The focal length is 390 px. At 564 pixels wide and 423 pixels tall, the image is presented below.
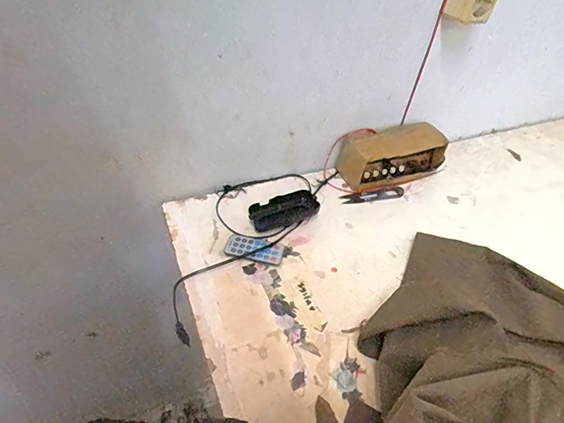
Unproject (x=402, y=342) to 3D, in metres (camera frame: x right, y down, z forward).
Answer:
(0.139, 0.150, 0.448)

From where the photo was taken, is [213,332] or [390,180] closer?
[213,332]

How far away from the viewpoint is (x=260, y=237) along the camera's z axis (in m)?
0.592

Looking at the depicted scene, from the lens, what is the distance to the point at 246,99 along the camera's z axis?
57.1 cm

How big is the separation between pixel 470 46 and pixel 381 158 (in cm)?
24.3

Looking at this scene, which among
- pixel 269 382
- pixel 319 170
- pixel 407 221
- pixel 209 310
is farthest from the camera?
pixel 319 170

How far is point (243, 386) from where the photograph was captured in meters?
0.436

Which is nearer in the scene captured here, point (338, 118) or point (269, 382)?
point (269, 382)

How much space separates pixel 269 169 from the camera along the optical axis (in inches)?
26.69

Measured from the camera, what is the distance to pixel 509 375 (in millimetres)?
297

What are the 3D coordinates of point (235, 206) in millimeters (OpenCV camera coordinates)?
(-75, -7, 627)

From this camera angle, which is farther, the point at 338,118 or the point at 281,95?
the point at 338,118

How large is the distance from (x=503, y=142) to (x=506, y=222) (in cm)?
25.2

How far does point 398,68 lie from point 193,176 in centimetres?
37.8

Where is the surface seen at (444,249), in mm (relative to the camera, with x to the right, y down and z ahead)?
(241, 56, 579)

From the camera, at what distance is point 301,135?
0.652 meters

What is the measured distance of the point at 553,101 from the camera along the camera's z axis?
34.07 inches

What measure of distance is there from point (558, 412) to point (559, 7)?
2.333ft

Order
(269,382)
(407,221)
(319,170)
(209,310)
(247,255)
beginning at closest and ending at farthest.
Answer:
(269,382), (209,310), (247,255), (407,221), (319,170)

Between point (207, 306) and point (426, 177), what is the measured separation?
0.457 metres

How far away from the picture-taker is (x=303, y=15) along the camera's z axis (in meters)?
0.523

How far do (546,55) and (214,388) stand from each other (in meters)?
0.840

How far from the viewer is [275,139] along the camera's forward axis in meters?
0.645
